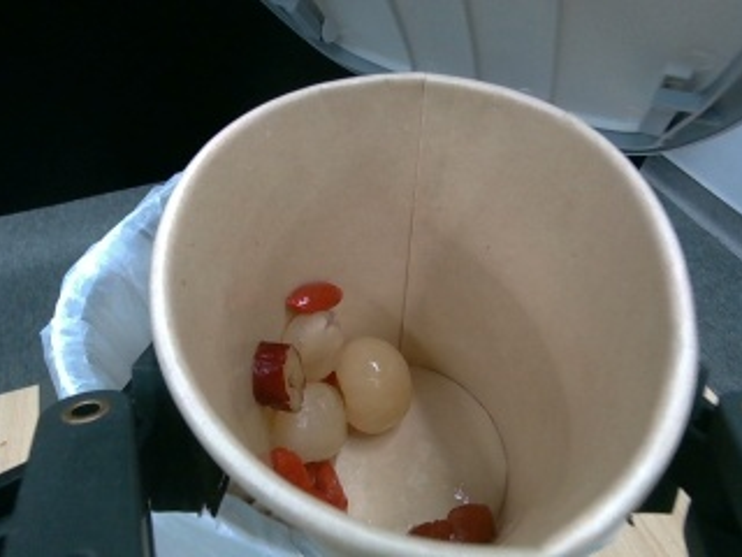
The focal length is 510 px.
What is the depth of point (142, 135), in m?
1.014
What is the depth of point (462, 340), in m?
0.164
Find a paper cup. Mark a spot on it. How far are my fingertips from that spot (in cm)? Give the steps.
Where the fingertips would meet: pixel (391, 307), depth ≈ 11.2 cm
Paper cup: pixel (411, 186), depth ≈ 13.2 cm
Forward = object depth − fingertip depth = 13.2 − 11.2 = 2.0 cm
Right of the fingertips ≈ 0.7 cm
Down from the fingertips ≈ -3.0 cm
Distance = √(forward² + right² + down²) = √(2.0² + 0.7² + (-3.0)²) = 3.7 cm
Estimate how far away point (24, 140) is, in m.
0.940
